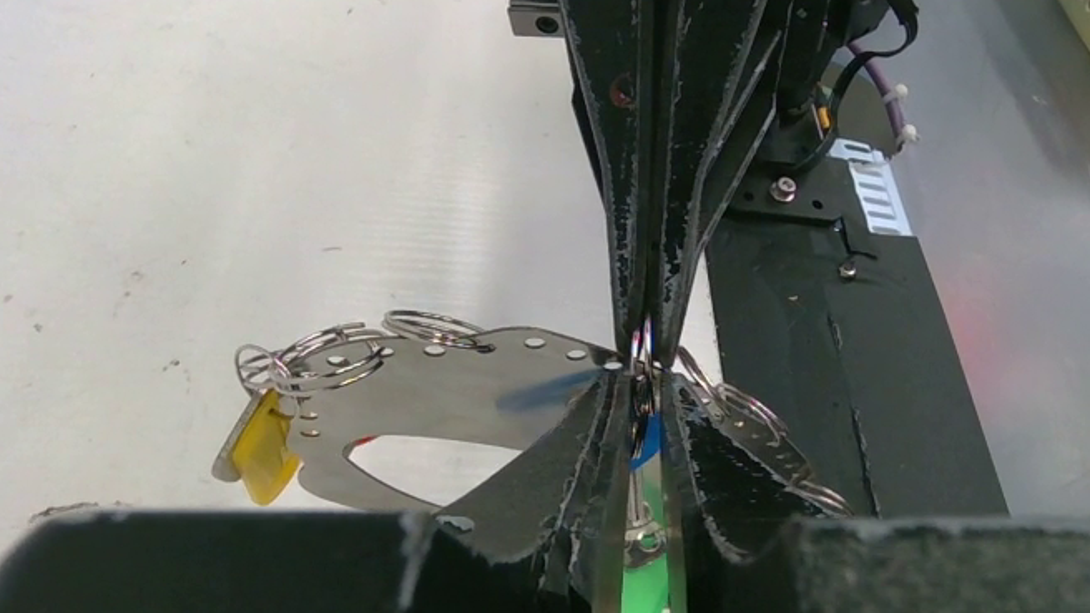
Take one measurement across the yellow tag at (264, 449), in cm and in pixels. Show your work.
True size ≈ 1.1 cm
Endpoints: (235, 464), (284, 440)
Size in the image = sqrt((284 - 235)^2 + (464 - 440)^2) = 55 px
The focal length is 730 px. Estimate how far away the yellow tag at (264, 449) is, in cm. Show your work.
Distance = focal length * true size / size in the image = 730 * 1.1 / 55 = 14.6 cm
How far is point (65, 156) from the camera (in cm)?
28.8
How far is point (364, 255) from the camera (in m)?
0.302
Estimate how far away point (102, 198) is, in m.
0.283
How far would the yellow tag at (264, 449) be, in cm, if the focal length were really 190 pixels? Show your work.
Distance = focal length * true size / size in the image = 190 * 1.1 / 55 = 3.8 cm
